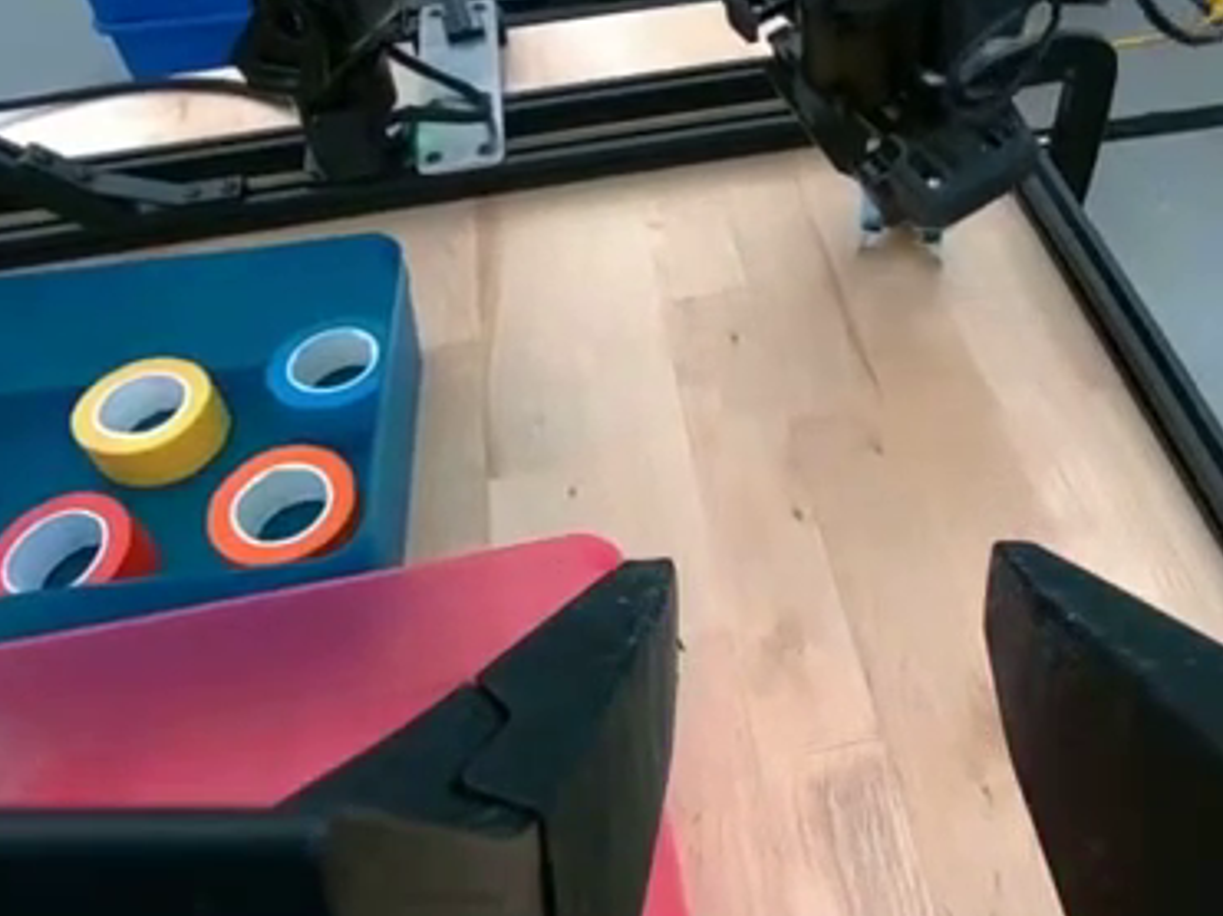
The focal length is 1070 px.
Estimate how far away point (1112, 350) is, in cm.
51.5
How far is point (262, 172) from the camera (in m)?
0.630
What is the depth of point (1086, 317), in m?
0.530
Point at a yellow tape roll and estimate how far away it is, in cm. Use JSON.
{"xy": [146, 420], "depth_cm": 49.8}
